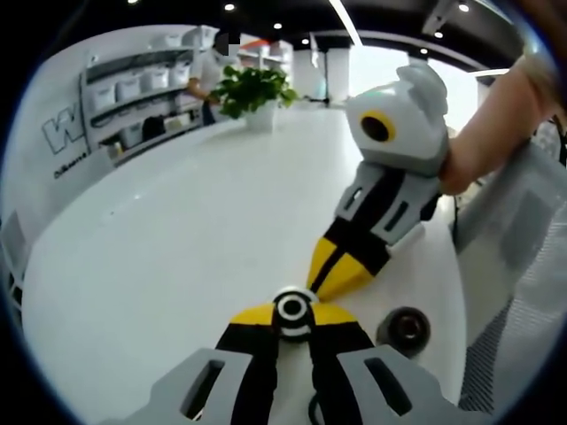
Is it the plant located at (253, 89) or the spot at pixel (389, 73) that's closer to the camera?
The closer one is the plant located at (253, 89).
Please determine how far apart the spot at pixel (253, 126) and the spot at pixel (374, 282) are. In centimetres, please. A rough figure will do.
About 75 cm, straight-line.
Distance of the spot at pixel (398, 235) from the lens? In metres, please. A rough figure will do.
It's 0.11 m away.
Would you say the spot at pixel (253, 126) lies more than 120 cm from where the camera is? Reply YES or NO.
NO
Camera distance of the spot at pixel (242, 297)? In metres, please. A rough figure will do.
The spot at pixel (242, 297) sits about 0.15 m away.
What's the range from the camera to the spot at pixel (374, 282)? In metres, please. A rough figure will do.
0.16 m.
